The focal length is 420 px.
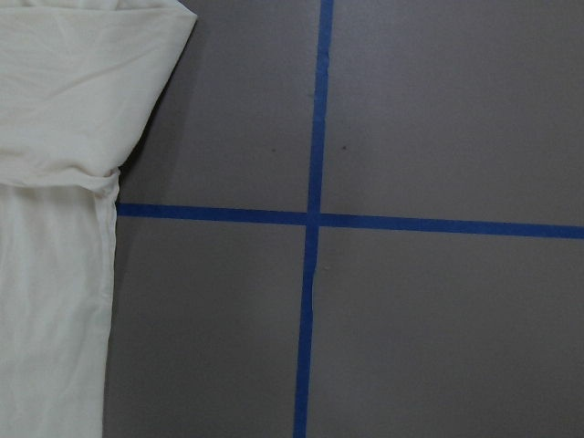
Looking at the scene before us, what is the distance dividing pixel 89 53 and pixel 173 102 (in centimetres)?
7.0

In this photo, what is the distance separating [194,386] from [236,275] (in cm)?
8.9

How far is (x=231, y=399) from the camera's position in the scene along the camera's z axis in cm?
31.8

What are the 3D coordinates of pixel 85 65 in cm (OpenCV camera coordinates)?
(-15.5, -11.4, 31.4)

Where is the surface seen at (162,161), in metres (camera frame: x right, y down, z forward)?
(-0.099, -0.043, 0.321)

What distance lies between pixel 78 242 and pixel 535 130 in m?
0.361

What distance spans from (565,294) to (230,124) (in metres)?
0.292

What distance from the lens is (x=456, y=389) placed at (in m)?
0.324

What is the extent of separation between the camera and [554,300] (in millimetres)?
328

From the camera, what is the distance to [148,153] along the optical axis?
32.1cm

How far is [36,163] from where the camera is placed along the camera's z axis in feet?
0.992

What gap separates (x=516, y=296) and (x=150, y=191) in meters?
0.294

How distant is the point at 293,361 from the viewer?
321 millimetres

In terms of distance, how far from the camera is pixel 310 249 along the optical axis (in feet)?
1.061

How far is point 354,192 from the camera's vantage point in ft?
1.069

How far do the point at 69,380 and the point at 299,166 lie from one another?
0.234m

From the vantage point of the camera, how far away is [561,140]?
332 millimetres

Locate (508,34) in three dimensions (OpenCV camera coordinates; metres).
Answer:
(0.171, -0.145, 0.333)
